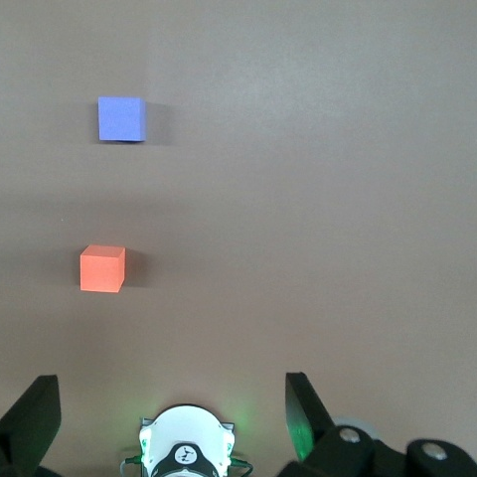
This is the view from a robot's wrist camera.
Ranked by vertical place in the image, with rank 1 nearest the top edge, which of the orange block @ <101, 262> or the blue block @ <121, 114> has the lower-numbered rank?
the blue block
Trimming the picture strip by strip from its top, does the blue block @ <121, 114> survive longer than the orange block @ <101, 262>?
no
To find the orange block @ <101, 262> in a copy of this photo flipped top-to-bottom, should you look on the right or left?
left
